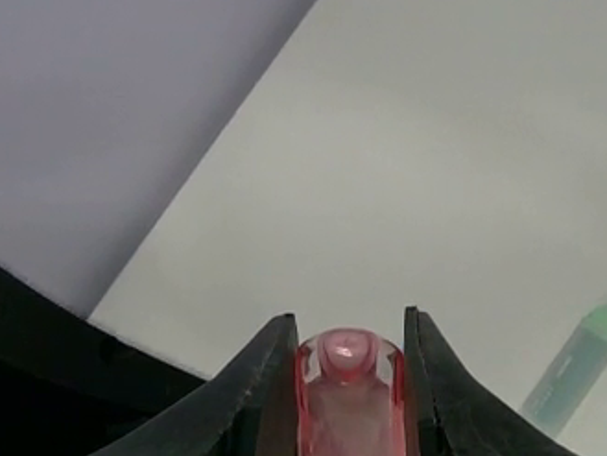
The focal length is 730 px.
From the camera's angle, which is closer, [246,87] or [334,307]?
[334,307]

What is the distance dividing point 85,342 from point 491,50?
0.420m

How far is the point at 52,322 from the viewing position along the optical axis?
0.158 meters

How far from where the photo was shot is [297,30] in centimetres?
68.8

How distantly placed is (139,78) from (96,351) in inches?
21.80

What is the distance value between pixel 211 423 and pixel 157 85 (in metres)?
0.632

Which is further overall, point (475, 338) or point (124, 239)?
point (124, 239)

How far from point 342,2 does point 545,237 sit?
0.337 metres

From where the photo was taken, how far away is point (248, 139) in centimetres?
66.7

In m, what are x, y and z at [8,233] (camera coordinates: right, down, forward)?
(-0.265, 0.005, 0.686)

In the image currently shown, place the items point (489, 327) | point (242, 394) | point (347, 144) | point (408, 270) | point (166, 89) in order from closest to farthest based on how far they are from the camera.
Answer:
point (242, 394) < point (489, 327) < point (408, 270) < point (347, 144) < point (166, 89)

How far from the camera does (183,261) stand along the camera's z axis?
652 mm

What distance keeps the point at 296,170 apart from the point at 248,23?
0.189 metres

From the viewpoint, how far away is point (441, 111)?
0.517 m

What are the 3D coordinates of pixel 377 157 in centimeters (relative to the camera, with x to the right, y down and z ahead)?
(5.5, -5.2, 54.2)

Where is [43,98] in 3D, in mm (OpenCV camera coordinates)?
(-221, -111, 649)

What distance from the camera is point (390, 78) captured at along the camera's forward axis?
0.571m

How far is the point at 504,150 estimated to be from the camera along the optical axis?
464mm

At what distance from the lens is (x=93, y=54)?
653mm

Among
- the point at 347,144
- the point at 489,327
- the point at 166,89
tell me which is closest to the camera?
the point at 489,327

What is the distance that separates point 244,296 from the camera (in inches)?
22.72

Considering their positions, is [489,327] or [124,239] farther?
[124,239]

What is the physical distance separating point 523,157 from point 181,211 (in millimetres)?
346
